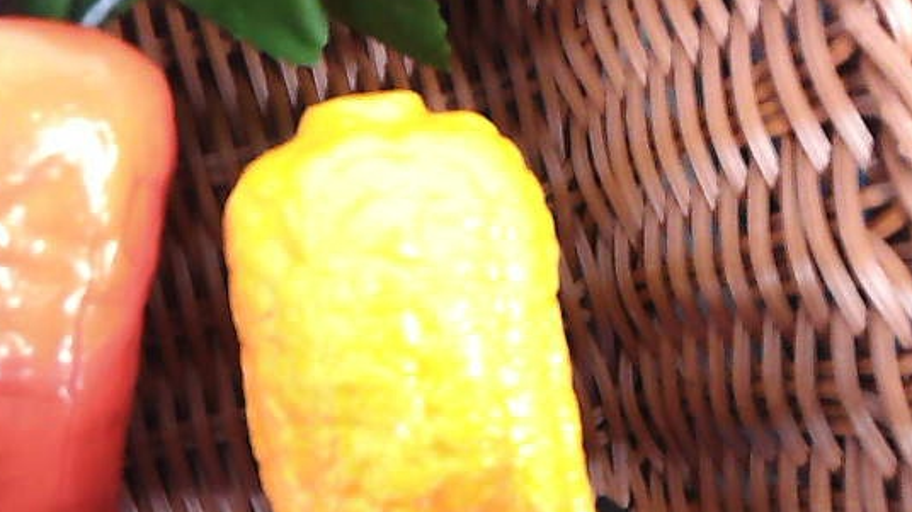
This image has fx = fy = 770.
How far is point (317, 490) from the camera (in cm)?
8.9
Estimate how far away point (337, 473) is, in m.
0.09
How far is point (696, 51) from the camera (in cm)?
11.9
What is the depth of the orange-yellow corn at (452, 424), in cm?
9.5
